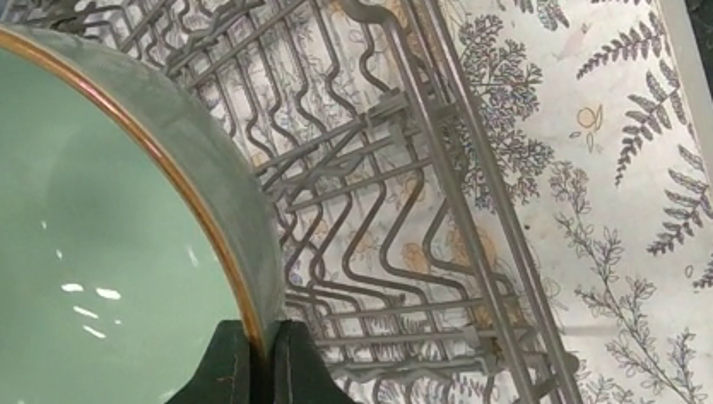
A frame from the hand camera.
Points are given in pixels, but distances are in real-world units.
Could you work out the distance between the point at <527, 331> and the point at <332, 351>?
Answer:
around 15.8 cm
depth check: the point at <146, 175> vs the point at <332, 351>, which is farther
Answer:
the point at <332, 351>
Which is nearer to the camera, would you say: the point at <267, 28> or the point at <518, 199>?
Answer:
the point at <518, 199>
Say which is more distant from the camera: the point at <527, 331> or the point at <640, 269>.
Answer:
the point at <527, 331>
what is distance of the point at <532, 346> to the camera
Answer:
around 34.6 cm
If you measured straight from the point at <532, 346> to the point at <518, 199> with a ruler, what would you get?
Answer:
around 7.1 cm
